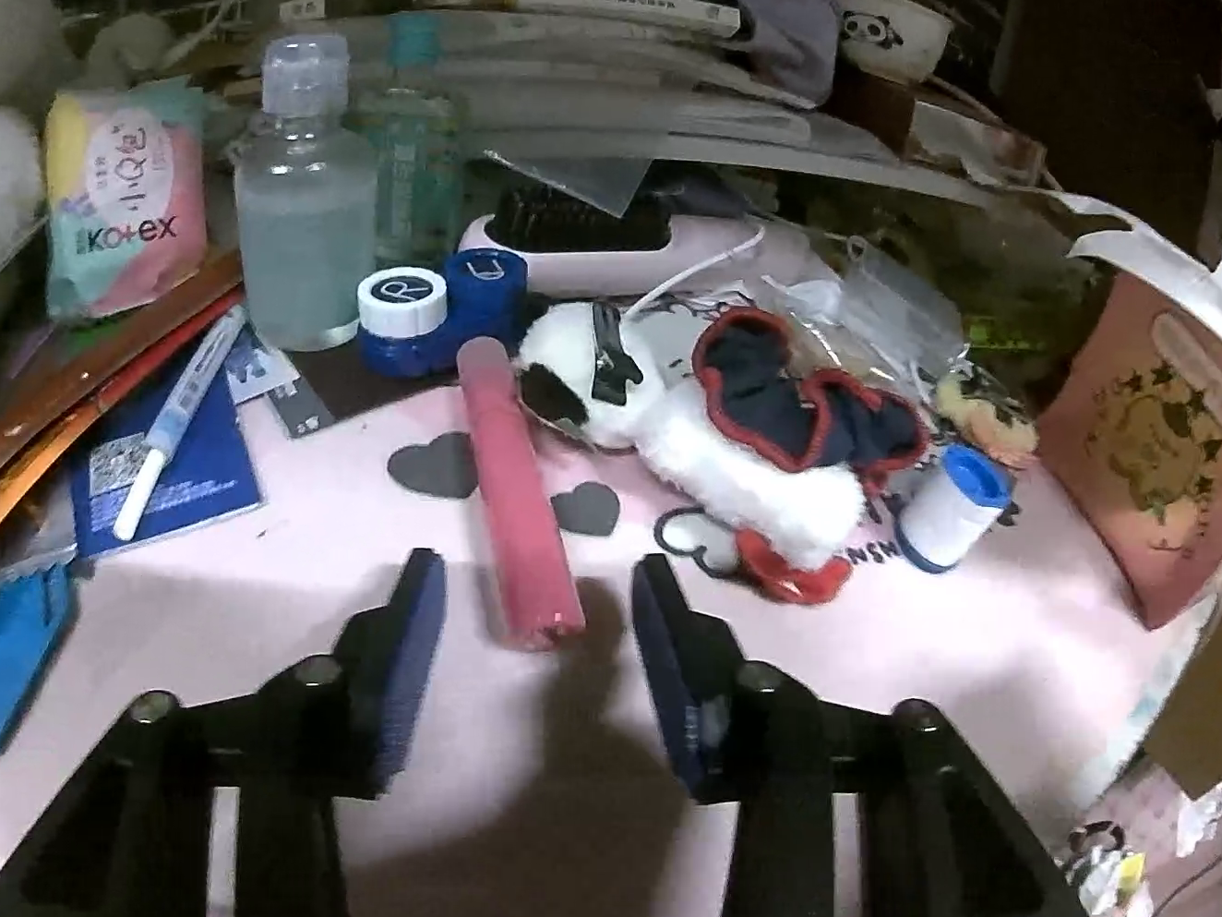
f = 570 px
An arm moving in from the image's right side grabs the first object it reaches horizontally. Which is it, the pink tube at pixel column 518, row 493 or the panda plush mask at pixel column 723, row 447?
the panda plush mask

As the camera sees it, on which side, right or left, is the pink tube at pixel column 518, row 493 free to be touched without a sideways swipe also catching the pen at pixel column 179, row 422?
right

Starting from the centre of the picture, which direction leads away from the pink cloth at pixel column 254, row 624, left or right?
right

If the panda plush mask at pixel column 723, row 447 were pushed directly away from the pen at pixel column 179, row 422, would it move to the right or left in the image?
right

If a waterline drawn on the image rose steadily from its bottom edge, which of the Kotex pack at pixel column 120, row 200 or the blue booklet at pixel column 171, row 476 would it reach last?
the Kotex pack

